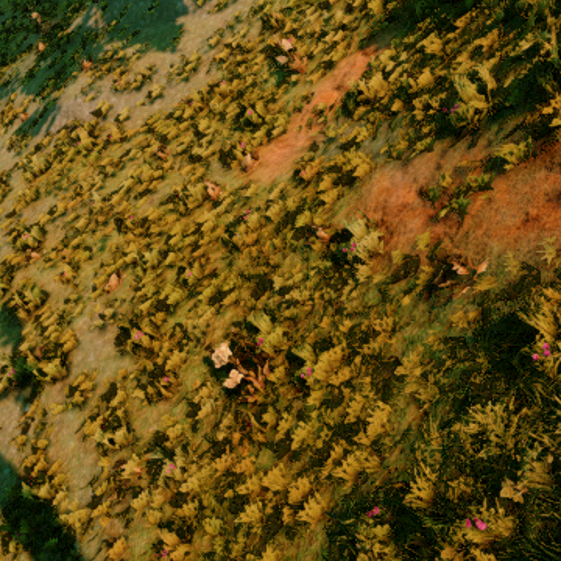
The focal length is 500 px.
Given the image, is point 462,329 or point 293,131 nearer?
point 462,329

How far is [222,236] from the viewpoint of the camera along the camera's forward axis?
7.32 metres

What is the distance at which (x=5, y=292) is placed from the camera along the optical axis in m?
9.31

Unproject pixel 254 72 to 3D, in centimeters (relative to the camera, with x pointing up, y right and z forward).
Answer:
(458, -63, 1148)

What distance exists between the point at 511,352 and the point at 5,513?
6.68 m

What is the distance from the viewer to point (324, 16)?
414 inches

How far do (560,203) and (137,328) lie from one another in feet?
17.9

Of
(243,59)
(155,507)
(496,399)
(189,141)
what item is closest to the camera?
(496,399)

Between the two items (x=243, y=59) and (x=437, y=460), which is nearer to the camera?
(x=437, y=460)

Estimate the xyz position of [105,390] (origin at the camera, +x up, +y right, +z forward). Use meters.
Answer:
(-1.59, -2.54, 6.88)

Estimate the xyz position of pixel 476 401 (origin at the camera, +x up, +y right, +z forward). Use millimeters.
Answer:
(-842, 1324, 3508)

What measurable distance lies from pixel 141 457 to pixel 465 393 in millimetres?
3937

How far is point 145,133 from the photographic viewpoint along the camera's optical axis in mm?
11636

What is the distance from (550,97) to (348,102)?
3.75 meters

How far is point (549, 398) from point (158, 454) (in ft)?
12.9

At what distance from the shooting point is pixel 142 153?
10.9m

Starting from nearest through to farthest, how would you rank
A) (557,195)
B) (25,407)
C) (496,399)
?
(496,399) < (557,195) < (25,407)

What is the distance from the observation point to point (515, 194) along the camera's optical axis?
176 inches

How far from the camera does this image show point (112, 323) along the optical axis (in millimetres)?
7185

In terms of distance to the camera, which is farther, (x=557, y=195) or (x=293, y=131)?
(x=293, y=131)

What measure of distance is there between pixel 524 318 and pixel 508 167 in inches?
64.9

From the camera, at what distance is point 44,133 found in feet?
44.4

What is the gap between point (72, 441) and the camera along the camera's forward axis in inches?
259
